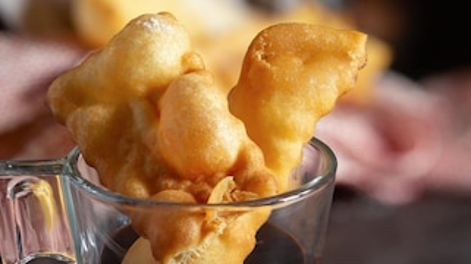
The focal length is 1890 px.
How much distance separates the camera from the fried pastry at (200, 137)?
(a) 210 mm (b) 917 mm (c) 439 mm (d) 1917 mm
c
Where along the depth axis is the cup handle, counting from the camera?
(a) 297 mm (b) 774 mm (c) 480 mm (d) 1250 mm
c
